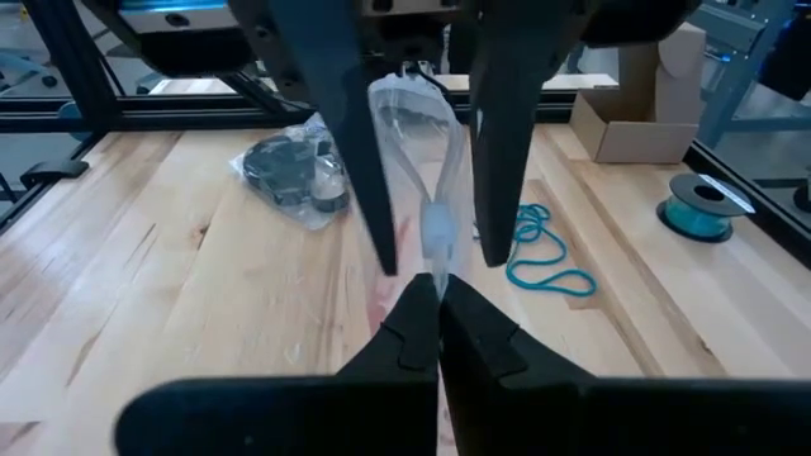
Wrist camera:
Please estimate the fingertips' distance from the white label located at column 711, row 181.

The white label located at column 711, row 181 is 16.4 inches away.

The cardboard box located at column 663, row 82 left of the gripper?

no

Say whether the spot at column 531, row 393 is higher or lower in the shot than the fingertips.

The spot at column 531, row 393 is lower in the shot.

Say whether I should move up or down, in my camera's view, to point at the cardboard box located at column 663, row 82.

Nudge it up.

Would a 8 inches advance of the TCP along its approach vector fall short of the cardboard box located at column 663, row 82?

yes

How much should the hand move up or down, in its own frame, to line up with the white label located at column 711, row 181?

Go 1.7 inches down.

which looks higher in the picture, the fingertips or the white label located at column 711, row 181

In the picture, the white label located at column 711, row 181 appears higher than the fingertips.

